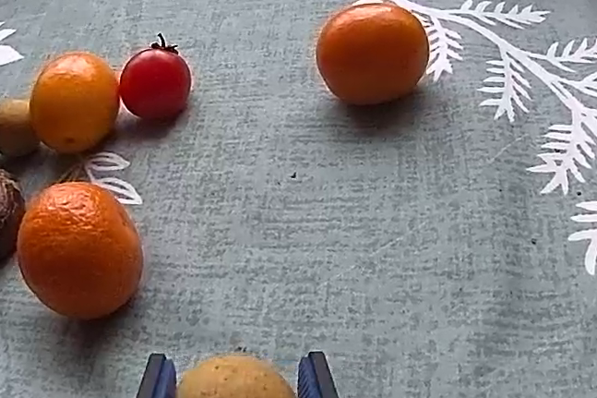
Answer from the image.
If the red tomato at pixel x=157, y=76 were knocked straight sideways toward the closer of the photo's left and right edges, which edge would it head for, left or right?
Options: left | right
left
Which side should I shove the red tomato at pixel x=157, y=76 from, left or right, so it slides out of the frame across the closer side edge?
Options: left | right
right
